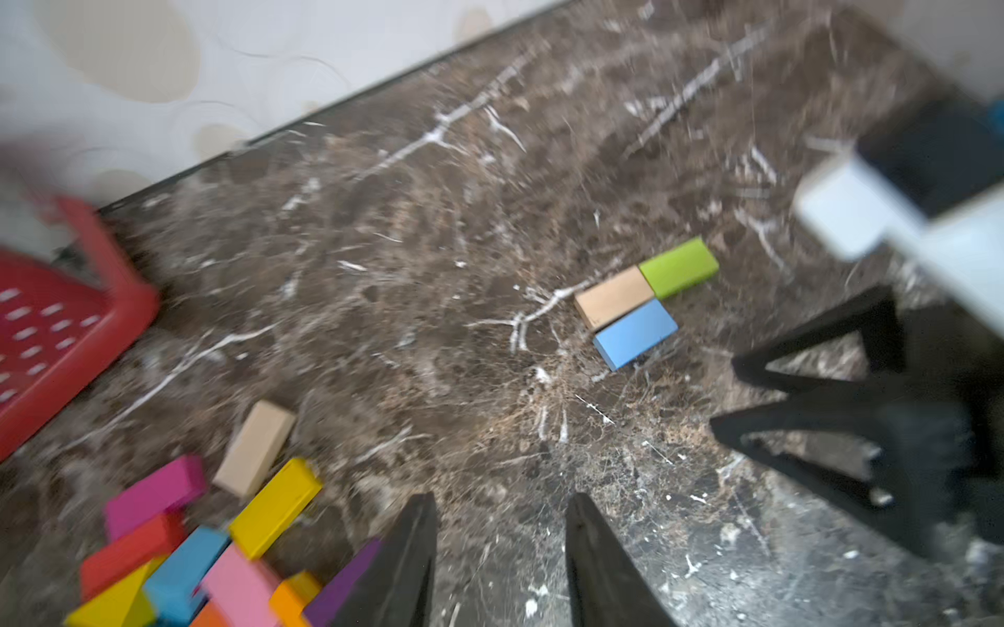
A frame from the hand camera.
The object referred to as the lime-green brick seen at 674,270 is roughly 6.0 cm long.
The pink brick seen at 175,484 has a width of 2.9 cm.
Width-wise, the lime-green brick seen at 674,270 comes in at 3.3 cm.
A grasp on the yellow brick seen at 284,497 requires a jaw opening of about 3.2 cm.
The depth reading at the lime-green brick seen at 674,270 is 29.5 cm.
